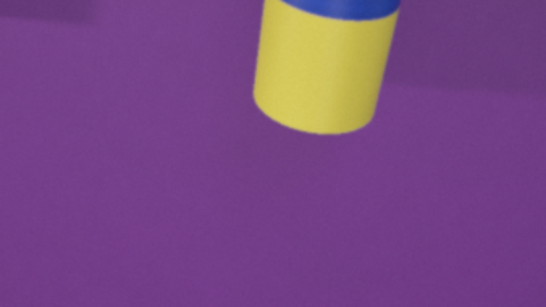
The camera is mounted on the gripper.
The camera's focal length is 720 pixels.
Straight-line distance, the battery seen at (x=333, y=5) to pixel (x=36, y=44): 94 millimeters.
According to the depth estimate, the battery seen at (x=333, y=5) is 163 millimeters from the camera.
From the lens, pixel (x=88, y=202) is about 243 millimeters away.
